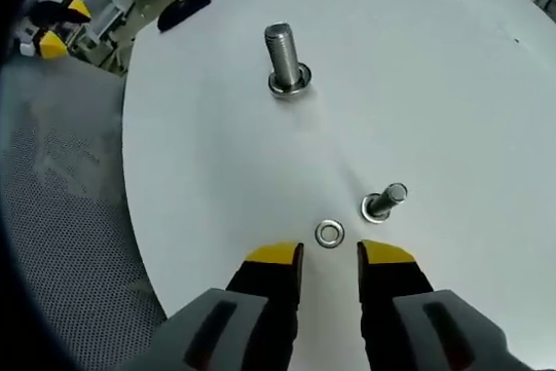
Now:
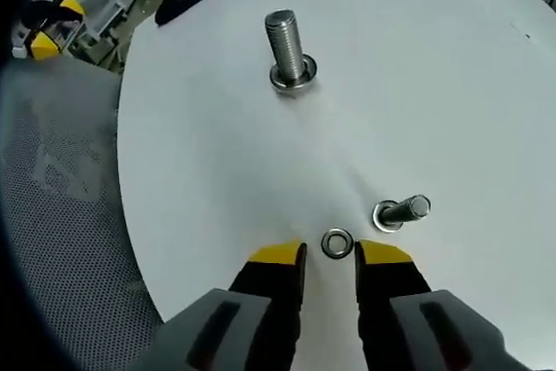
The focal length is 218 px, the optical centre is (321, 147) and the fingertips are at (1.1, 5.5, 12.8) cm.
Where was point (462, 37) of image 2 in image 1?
[452, 44]
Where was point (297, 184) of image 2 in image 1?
[293, 180]
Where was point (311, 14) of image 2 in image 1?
[307, 24]
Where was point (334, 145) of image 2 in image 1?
[327, 144]
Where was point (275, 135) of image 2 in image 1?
[273, 135]
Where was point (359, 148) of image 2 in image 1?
[349, 147]
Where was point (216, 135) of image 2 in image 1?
[218, 135]
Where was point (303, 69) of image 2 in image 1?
[299, 76]
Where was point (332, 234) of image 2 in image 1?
[325, 225]
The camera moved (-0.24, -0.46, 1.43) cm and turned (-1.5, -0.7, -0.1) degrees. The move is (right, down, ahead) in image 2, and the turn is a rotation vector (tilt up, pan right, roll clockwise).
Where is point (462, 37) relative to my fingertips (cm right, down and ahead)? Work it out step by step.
Match in image 1: (452, 44)
Lens distortion: too large to triangulate
Estimated depth ≈ 19.0 cm
Right of the camera ≈ 16.4 cm
Down from the camera ≈ -12.8 cm
Offset = (right, down, depth) − fingertips = (16.4, -12.8, 19.0) − (1.1, 5.5, 12.8) = (15.3, -18.3, 6.2) cm
Would closing now pinch that exact spot? no
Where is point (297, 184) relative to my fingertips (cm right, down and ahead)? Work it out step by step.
Match in image 1: (293, 180)
Lens distortion: small
Without the rotation = (293, 180) rotated by (1.5, 0.7, 0.1) degrees = (296, 174)
Parallax in y = 174 − 184 = -10 px
Pixels from centre = 174 − 147 = 27 px
Depth = (focal length × move down − pixels from centre × move ahead) ÷ parallax = (218 × (-0.46) − 27 × 1.43) ÷ (-10) = (-100.28 − 38.61) ÷ (-10) = -138.89 ÷ (-10) = 13.9 cm
Right of the camera = (x − centre x) × depth ÷ focal length = (297 − 321) × 13.9 ÷ 218 = -1.5 cm
Down from the camera = (y − centre y) × depth ÷ focal length = (184 − 147) × 13.9 ÷ 218 = 2.4 cm
Offset = (right, down, depth) − fingertips = (-1.5, 2.4, 13.9) − (1.1, 5.5, 12.8) = (-2.6, -3.1, 1.1) cm
Would closing now pinch that exact spot? no
